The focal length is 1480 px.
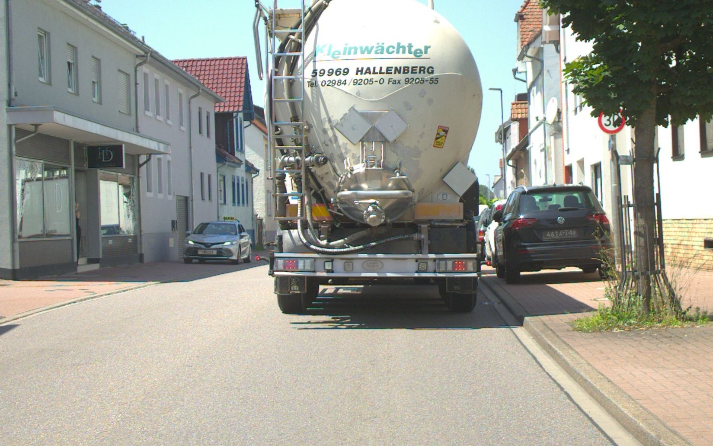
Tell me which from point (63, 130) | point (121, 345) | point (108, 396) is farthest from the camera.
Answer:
point (63, 130)

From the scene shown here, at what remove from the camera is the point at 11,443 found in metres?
9.14

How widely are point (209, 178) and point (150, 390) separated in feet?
160

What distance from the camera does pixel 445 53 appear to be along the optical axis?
16.1 metres

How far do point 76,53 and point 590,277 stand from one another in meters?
16.7

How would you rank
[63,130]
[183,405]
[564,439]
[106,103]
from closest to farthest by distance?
[564,439] → [183,405] → [63,130] → [106,103]

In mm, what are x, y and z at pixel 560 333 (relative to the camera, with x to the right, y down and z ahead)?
(2035, 1098, 14845)

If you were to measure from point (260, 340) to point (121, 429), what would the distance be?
5.84 meters

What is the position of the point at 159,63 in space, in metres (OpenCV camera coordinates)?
(-6.54, -5.25, 49.07)

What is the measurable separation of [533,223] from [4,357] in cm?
1160

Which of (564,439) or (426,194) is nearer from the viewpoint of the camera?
(564,439)

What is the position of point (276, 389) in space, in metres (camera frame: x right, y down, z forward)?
(-0.61, 1.26, 11.36)

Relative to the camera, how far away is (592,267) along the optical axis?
24581 millimetres

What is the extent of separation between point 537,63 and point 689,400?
175 feet

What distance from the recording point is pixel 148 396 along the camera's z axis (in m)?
11.0

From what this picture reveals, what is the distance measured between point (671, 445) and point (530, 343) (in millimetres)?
6512

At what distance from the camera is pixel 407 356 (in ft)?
44.7

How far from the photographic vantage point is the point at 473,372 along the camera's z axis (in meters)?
12.3

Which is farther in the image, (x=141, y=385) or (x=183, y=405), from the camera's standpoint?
(x=141, y=385)

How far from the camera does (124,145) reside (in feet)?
129

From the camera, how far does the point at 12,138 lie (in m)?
31.8

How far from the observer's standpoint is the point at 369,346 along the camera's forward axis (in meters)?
14.7

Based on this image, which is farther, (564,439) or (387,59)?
(387,59)
